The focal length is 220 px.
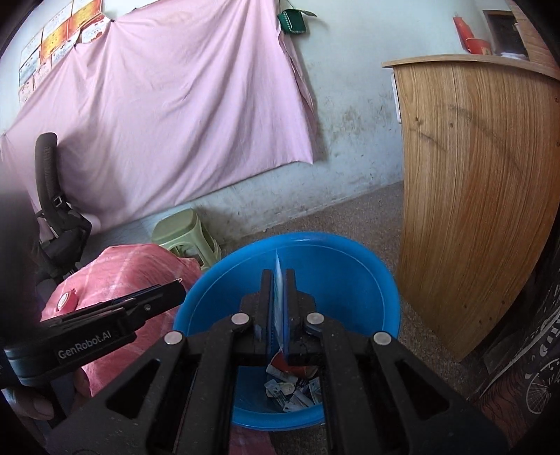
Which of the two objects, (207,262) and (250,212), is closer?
(207,262)

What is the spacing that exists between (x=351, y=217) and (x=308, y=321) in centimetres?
113.6

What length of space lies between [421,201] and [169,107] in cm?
103.5

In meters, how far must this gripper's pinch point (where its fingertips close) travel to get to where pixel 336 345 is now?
0.071

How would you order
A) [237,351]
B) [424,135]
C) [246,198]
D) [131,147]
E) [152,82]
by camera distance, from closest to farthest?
[237,351]
[424,135]
[152,82]
[131,147]
[246,198]

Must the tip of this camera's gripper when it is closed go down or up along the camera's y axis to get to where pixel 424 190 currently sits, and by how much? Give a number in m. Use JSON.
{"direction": "up", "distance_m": 0.112}

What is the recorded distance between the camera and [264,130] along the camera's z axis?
965 millimetres

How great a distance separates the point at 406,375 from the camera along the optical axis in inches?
1.82

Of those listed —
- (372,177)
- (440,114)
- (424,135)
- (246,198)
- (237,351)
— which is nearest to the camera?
(237,351)

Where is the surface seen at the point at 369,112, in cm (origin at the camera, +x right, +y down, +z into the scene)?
(54.5, -64.7, 105.4)

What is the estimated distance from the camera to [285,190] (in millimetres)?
1169

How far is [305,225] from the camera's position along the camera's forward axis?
1.191m

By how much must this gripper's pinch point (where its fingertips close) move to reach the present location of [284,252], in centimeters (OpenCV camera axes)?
(1.1, 0.8, 20.1)

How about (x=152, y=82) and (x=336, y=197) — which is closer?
(x=152, y=82)

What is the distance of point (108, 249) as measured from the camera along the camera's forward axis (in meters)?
0.346

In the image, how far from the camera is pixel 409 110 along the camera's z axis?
35.3cm

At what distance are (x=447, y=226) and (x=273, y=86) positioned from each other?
0.906 metres

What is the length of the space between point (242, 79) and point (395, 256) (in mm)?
1037

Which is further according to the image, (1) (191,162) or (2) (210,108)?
(1) (191,162)

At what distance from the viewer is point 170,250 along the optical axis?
0.854 metres

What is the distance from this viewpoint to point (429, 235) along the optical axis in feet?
1.423

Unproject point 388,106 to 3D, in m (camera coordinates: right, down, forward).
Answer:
(0.696, -0.719, 1.057)

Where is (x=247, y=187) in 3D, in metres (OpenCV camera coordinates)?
(-0.150, -0.186, 1.109)

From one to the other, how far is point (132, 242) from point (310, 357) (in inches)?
52.45

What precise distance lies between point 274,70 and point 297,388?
1.130 meters

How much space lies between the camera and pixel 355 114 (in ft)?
3.437

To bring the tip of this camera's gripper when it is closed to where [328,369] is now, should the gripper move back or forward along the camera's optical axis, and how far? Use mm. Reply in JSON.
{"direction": "back", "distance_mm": 78}
